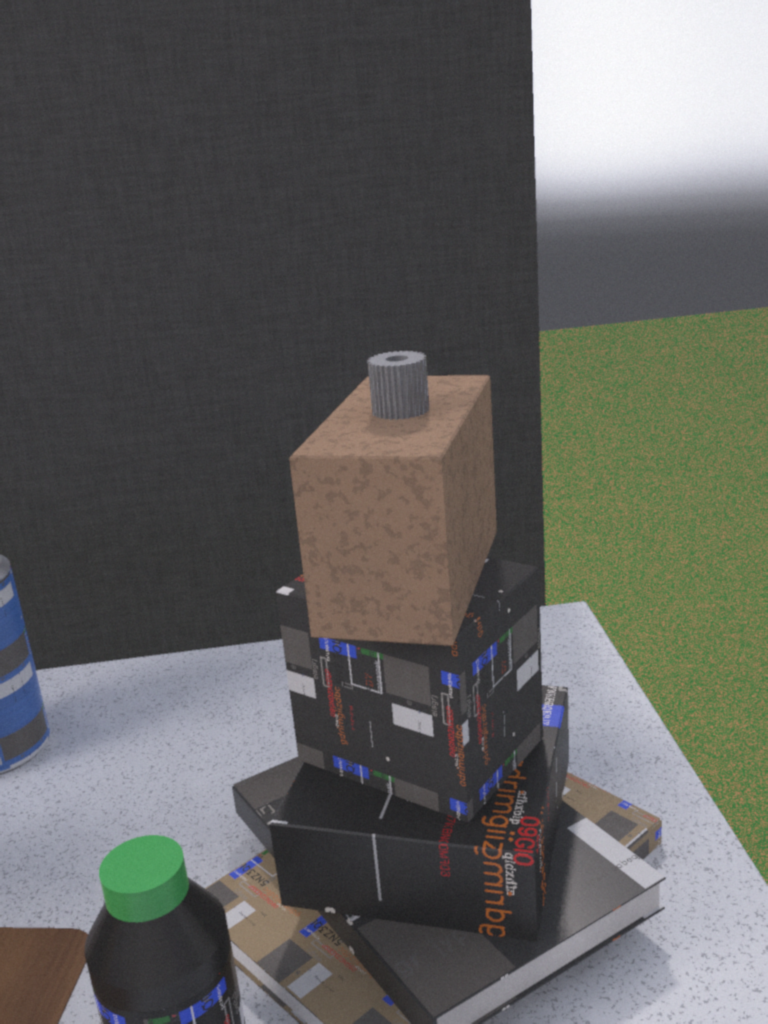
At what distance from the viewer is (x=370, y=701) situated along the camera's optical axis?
1.413ft

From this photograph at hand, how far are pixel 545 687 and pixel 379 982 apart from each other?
15.8 centimetres

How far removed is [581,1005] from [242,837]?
19.5cm

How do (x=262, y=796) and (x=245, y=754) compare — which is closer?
(x=262, y=796)

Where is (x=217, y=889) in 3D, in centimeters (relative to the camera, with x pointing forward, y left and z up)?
(49.0, 7.8, -17.7)

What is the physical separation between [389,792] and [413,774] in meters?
0.019

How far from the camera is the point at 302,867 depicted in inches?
17.29

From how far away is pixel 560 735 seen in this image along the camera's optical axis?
1.588ft

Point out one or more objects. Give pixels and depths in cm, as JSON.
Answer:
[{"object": "bottle", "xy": [160, 942], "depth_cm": 36.6}, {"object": "gear", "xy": [398, 385], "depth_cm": 39.4}]

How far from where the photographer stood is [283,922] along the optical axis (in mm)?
467

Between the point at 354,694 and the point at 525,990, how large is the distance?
136mm

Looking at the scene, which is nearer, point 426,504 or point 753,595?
point 426,504

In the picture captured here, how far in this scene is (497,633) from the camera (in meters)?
0.418

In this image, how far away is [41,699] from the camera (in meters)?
0.631

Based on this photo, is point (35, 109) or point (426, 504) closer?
point (426, 504)

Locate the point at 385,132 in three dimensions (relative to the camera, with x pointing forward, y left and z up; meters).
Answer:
(0.770, -0.001, 0.280)

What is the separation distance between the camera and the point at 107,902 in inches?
14.52

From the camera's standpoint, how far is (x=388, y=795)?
0.445 metres
